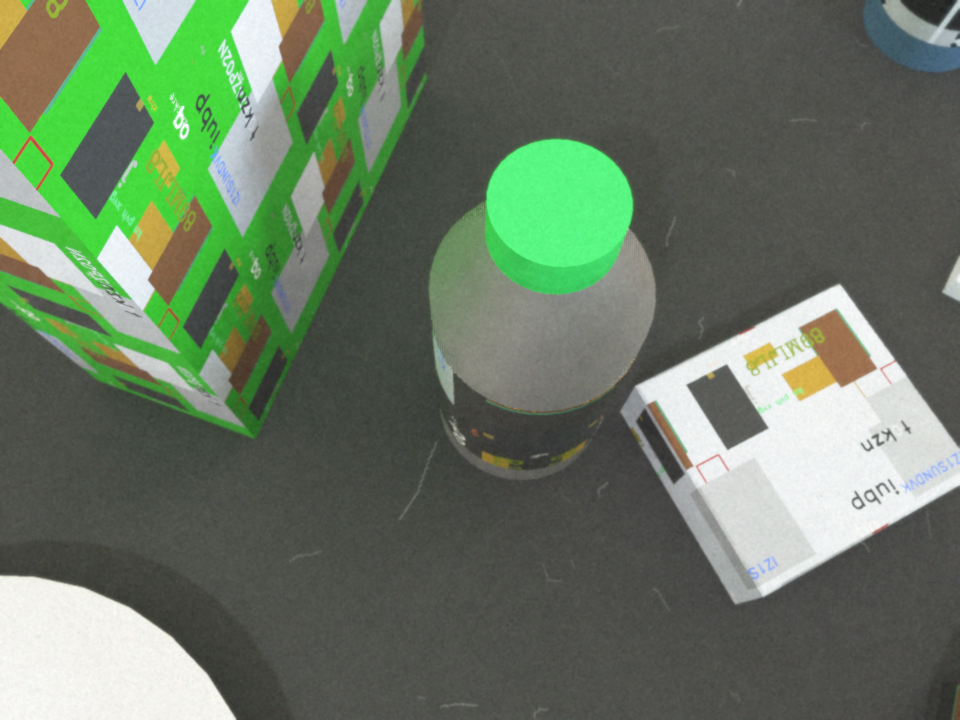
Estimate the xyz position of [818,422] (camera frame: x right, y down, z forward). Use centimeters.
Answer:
(10.7, 2.0, 26.8)

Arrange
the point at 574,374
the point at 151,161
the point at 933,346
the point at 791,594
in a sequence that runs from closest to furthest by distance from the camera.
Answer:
the point at 151,161
the point at 574,374
the point at 791,594
the point at 933,346

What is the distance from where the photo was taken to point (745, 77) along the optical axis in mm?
351

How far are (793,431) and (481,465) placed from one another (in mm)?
101

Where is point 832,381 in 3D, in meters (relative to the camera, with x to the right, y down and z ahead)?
(0.113, 0.007, 0.273)

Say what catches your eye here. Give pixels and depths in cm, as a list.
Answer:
- bottle (538, 310): 18.7 cm

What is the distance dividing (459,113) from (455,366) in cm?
16.4

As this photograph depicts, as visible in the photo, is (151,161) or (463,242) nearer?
(151,161)

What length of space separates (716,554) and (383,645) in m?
0.110

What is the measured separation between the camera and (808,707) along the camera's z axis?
0.266 m

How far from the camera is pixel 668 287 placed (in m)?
0.316

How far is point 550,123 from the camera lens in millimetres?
341

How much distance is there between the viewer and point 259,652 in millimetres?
269

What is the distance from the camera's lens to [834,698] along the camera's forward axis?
0.877 feet

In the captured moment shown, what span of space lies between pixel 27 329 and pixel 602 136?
0.750ft

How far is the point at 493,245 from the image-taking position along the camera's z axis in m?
0.178

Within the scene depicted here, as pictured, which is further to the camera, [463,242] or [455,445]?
[455,445]

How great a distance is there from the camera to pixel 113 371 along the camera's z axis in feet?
0.894
